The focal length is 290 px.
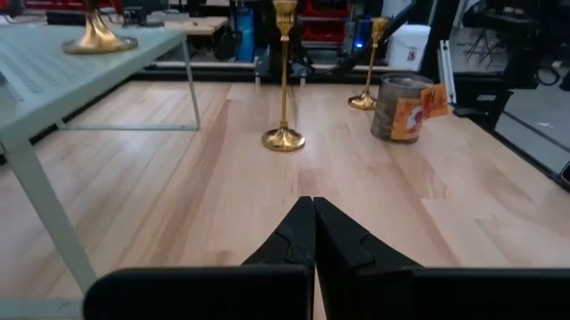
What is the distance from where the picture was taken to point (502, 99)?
28.73 inches

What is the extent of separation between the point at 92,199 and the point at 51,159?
12.9cm

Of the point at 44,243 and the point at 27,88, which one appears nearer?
the point at 27,88

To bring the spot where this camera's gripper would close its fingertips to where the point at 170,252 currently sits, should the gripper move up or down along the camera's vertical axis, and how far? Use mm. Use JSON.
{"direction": "down", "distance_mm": 63}

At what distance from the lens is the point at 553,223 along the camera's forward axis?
313 millimetres

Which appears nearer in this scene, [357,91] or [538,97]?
[357,91]

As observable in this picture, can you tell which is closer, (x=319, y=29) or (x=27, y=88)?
(x=27, y=88)

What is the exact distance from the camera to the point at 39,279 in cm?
23.6

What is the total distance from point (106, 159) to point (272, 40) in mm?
423

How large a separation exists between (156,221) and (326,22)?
430.4cm

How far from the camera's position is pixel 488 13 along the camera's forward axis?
808mm

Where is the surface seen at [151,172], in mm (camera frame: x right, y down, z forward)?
(-175, 11, 371)

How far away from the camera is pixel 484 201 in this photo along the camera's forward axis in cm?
34.1

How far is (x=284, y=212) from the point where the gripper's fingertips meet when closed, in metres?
0.21

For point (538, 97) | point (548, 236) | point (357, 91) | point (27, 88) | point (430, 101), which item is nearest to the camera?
point (27, 88)

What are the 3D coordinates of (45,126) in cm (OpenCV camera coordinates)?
(-13.5, -2.0, 15.9)

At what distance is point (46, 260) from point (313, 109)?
0.45 metres

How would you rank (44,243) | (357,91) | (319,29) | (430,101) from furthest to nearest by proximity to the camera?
(319,29), (357,91), (430,101), (44,243)

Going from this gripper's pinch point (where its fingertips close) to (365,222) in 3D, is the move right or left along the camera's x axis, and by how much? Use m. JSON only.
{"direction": "right", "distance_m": 0.073}

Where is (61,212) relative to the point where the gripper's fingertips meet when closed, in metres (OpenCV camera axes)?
(-0.146, 0.011, 0.062)

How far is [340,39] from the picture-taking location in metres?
4.15

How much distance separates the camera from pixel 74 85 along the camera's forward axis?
189 millimetres

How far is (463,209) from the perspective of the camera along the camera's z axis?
327 millimetres

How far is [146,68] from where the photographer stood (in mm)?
720

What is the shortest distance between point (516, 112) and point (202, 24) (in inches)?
120.68

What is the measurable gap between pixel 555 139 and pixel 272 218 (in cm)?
307.8

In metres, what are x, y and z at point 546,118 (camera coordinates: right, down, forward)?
(2.495, -0.430, 2.747)
